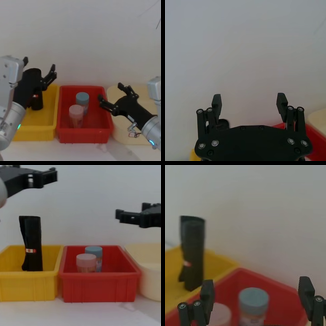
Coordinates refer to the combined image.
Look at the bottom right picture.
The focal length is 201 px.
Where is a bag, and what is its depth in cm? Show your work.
Pixel: (191, 254)
Opposite edges: (182, 253), (203, 254)
Apparent size = sqrt((203 - 182)^2 + (254 - 253)^2) = 21 px
True size ≈ 4.1 cm
Depth = focal length * true size / apparent size = 201 * 4.1 / 21 = 39.2 cm
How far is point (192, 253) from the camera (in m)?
0.39
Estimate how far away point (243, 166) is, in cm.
41.0
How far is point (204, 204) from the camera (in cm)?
50.7
